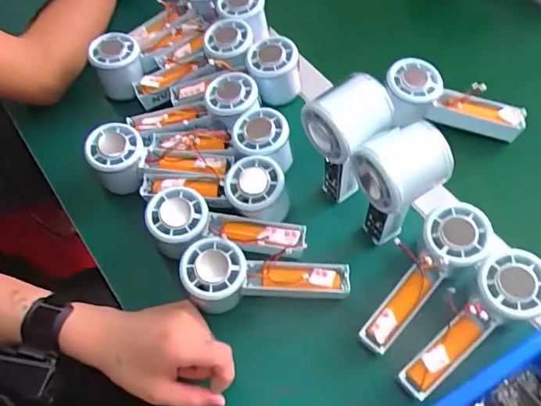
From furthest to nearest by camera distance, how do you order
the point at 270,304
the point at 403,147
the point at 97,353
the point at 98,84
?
the point at 98,84, the point at 270,304, the point at 97,353, the point at 403,147

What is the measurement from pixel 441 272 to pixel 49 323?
0.343 m

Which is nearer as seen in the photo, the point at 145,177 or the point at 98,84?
the point at 145,177

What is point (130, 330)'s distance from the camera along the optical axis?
16.06 inches

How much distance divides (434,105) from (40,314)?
43.6cm

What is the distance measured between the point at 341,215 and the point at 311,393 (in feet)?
0.590

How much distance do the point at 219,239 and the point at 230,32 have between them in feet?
0.850

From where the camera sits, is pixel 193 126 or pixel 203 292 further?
pixel 193 126

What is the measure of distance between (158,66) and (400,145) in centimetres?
33.3

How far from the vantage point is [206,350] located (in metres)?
0.385

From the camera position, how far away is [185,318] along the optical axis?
0.405 meters

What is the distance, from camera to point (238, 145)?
49.3 cm

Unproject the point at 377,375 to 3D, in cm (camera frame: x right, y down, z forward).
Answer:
(9.7, 15.6, 43.2)

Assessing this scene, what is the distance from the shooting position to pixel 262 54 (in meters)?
0.538

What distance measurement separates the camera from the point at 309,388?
0.441 meters

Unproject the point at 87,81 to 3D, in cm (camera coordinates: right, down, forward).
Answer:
(-22.6, -15.0, 59.0)

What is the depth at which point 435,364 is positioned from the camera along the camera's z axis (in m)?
0.396

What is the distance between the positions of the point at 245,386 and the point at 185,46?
395mm

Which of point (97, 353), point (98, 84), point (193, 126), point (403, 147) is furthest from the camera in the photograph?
point (98, 84)

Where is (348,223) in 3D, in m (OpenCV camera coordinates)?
(0.082, 0.022, 0.506)

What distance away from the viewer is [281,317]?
0.459m

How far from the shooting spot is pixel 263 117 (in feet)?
1.620

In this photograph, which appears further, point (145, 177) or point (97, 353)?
point (145, 177)
